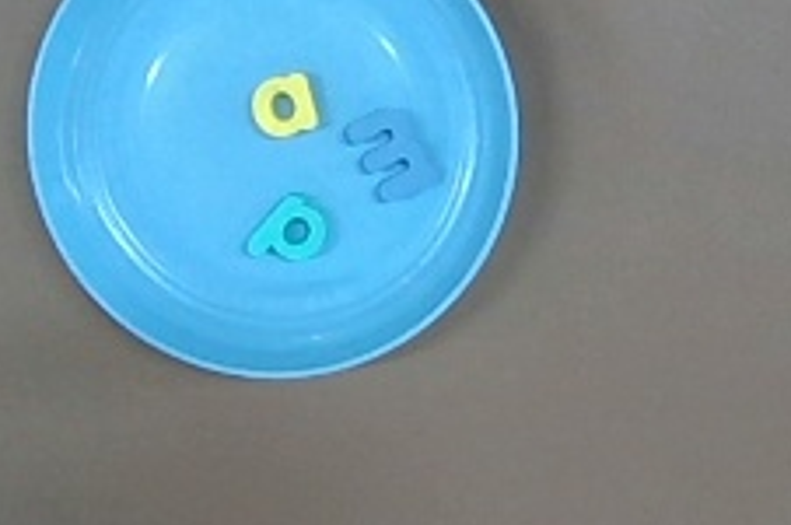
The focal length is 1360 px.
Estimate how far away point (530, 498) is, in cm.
58.8
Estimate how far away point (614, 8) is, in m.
0.558
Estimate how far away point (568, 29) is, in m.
0.560
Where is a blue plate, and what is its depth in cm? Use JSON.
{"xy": [267, 243], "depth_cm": 56.7}
